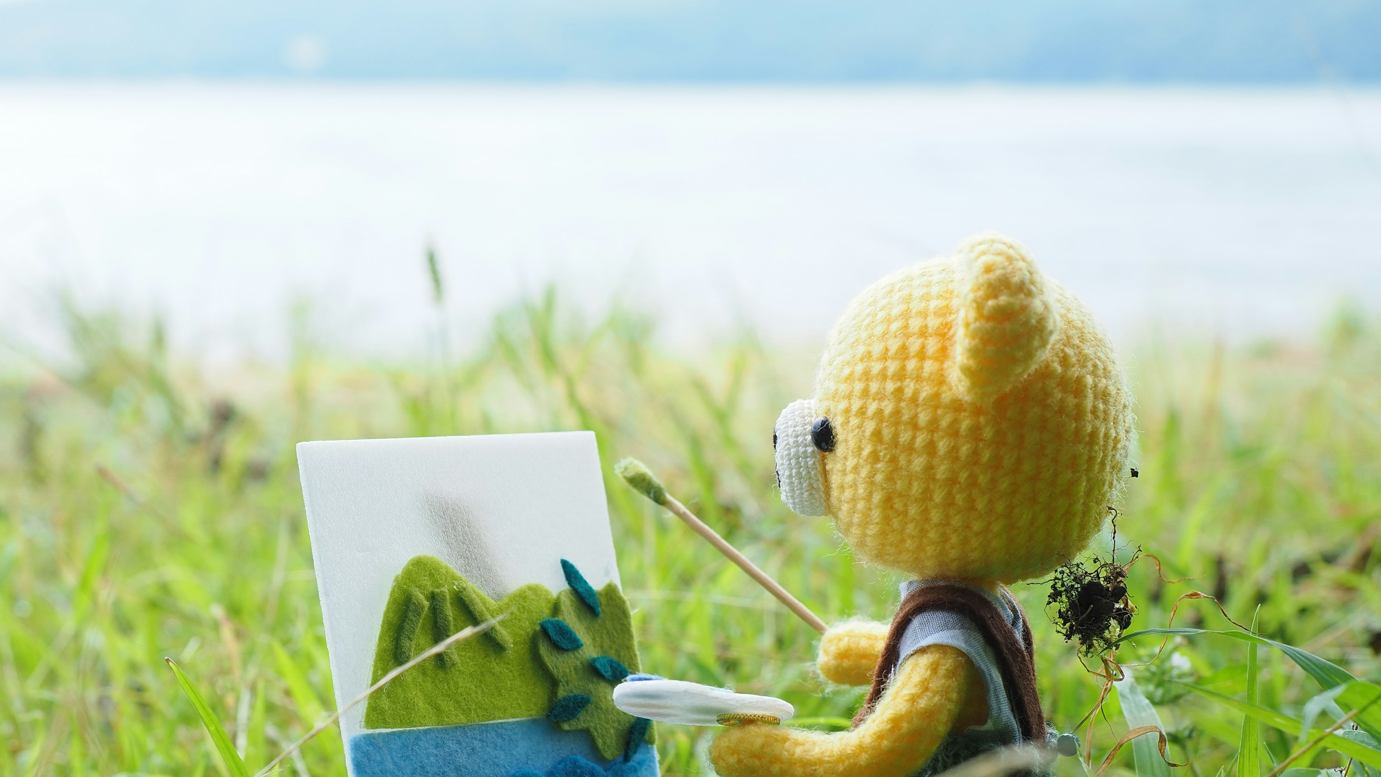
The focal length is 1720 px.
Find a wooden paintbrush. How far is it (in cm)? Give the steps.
Pixel: (714, 538)
Edges: (621, 461), (824, 630)
Size in pixels = √((824 − 621)² + (630 − 461)²) = 264 px
Physical size ≈ 5.2 cm
Depth = focal length × physical size ÷ size in pixels = 1720 × 5.2 ÷ 264 = 33.9 cm
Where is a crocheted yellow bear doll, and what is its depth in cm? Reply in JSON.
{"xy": [958, 511], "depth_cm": 31.4}
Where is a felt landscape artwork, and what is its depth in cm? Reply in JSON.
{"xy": [483, 708], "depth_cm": 34.4}
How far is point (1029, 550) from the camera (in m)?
0.319
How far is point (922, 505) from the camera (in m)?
0.316
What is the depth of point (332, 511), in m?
0.337
